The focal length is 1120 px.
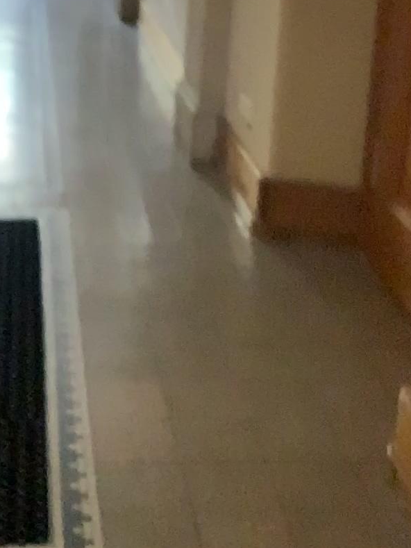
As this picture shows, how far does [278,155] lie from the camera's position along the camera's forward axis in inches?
158

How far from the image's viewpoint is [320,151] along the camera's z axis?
402 centimetres

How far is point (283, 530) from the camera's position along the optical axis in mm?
2441

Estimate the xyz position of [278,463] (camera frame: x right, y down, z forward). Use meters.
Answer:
(0.17, 0.43, 2.69)

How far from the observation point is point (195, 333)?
130 inches

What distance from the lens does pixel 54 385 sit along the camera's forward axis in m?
2.95

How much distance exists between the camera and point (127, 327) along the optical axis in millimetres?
3305

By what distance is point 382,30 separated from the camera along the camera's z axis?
3.76 m

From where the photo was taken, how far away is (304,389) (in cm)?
303

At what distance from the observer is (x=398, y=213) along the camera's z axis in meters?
3.66
